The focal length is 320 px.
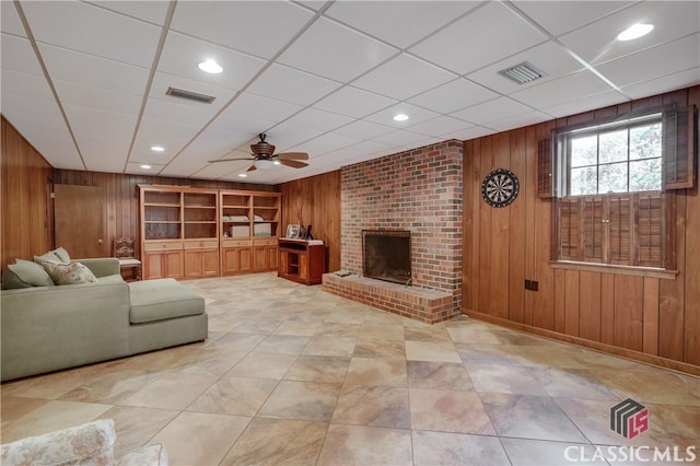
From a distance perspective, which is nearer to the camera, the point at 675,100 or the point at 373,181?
the point at 675,100

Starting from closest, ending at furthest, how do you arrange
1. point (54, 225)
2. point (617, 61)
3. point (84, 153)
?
point (617, 61), point (84, 153), point (54, 225)

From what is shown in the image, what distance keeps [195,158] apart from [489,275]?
15.9 ft

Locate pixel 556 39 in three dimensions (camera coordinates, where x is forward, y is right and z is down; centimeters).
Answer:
(196, 125, -117)

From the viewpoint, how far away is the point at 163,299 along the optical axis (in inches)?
131

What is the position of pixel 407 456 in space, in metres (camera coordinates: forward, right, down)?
(1.78, 0.32, 1.23)

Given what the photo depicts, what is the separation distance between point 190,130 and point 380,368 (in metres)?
3.33

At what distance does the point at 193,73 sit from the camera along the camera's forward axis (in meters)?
2.36

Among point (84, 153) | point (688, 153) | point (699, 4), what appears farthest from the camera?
point (84, 153)

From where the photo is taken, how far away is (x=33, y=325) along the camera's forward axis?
268 cm

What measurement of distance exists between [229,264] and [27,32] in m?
6.35

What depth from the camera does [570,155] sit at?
347 cm

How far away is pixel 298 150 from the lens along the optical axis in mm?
4816

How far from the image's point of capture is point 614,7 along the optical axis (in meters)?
1.66

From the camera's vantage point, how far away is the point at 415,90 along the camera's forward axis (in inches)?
105

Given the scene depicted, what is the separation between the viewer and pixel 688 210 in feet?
8.87

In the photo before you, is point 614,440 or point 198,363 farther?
point 198,363

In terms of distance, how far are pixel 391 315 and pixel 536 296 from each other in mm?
1782

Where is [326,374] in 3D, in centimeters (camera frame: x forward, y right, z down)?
(271, -20, 119)

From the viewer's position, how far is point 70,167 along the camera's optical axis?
20.6 ft

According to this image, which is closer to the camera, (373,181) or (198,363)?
(198,363)

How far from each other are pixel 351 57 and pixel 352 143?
231 cm

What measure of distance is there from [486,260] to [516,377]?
1.78 metres
